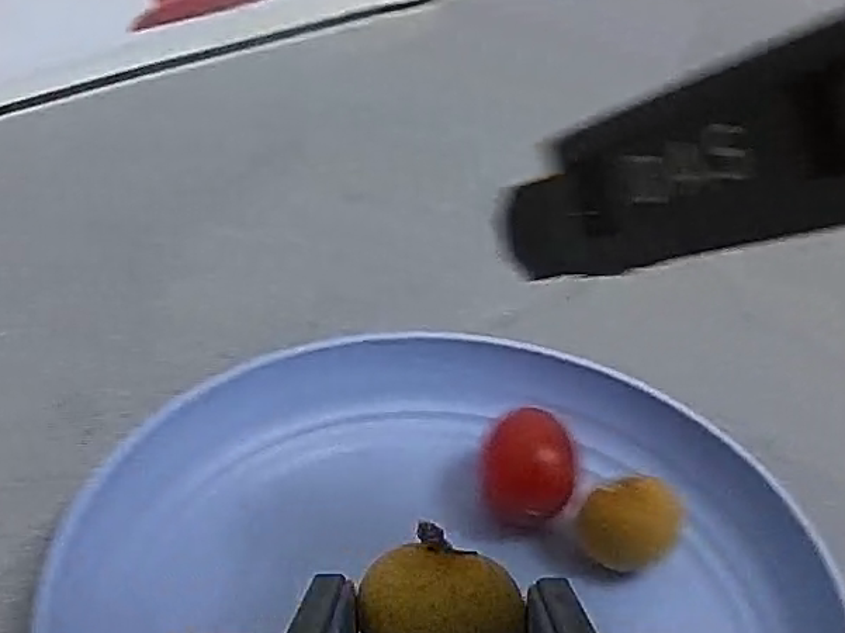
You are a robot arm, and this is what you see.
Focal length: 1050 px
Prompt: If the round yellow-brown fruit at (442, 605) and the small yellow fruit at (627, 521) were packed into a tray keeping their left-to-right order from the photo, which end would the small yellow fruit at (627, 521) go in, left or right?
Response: Right.

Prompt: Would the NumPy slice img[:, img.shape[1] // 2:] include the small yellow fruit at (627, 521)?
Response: Yes.

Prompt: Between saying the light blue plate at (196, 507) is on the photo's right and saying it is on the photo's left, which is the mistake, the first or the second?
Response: The first.

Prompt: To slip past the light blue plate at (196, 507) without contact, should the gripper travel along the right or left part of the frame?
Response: Right.

